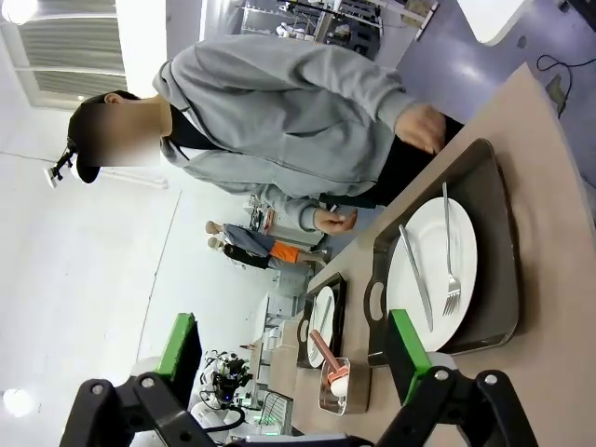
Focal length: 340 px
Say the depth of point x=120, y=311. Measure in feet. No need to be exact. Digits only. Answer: 16
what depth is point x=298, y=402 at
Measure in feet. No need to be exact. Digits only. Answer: 4
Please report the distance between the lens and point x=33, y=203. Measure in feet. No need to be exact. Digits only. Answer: 16
